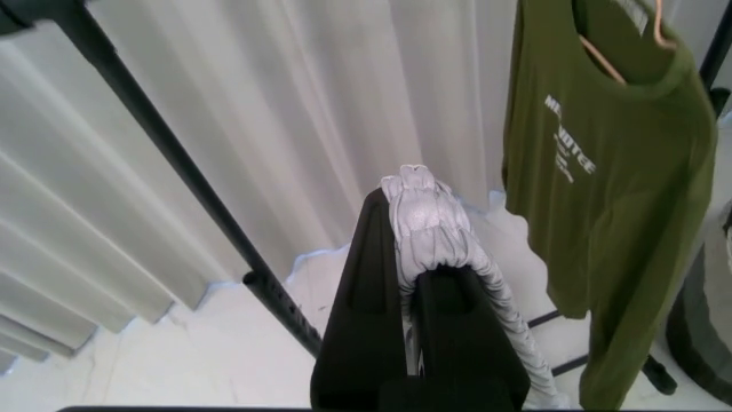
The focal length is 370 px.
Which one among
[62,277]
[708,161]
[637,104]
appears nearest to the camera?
[708,161]

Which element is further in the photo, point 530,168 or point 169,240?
point 169,240

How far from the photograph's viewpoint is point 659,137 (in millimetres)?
309

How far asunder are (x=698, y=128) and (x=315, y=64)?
88.5cm

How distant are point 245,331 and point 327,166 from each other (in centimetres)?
66.9

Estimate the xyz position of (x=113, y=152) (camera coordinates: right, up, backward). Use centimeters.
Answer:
(-70.4, 15.4, -104.7)

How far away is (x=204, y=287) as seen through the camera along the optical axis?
1.514 meters

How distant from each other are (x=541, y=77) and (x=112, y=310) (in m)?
1.612

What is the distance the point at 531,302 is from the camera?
115.4cm

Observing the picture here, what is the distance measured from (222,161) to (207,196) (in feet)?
2.518

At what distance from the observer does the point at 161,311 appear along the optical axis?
1470mm

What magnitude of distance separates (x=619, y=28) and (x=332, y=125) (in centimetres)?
86.3

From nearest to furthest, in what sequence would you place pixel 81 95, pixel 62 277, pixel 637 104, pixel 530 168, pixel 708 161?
1. pixel 708 161
2. pixel 637 104
3. pixel 530 168
4. pixel 81 95
5. pixel 62 277

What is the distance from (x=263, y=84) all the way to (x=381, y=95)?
345mm

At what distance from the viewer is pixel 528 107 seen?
0.621 metres

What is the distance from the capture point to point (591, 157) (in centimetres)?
42.7

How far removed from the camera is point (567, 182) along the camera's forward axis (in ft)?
1.672

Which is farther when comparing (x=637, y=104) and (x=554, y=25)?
(x=554, y=25)

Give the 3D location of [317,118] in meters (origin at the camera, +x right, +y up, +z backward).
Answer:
(-0.138, 0.270, -1.135)

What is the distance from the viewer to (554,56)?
479mm

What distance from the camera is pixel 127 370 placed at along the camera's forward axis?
1.355 metres

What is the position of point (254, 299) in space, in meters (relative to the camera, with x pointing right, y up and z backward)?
(-0.419, -0.356, -1.443)

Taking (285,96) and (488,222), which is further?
(488,222)
